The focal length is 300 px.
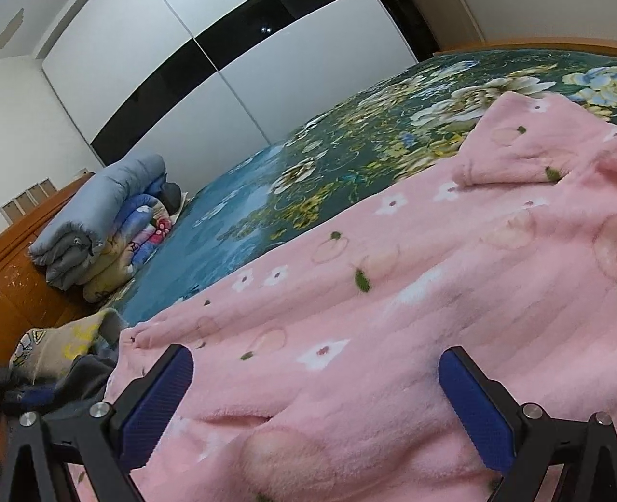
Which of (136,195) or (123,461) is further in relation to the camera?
(136,195)

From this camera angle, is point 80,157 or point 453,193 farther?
point 80,157

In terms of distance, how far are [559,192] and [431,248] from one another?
9.8 cm

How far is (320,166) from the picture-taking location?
594mm

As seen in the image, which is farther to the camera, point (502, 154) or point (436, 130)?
point (436, 130)

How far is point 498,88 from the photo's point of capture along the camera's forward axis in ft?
1.311

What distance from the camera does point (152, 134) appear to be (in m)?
1.634

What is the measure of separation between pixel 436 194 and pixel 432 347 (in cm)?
16.9

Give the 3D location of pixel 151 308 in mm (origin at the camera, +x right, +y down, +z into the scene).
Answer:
(-343, 123, 577)

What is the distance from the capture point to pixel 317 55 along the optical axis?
4.724ft

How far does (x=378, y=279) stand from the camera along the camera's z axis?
0.202 metres

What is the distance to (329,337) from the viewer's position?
0.612 ft

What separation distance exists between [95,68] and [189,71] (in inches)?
30.53

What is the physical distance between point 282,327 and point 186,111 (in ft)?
5.916

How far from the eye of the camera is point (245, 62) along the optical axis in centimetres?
145.5

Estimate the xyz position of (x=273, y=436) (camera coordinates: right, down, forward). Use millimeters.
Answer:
(-15, 74, 103)

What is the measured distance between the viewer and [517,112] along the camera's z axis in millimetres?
237

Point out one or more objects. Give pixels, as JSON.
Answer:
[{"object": "bed", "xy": [356, 146]}, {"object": "pink fleece garment", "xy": [452, 267]}]
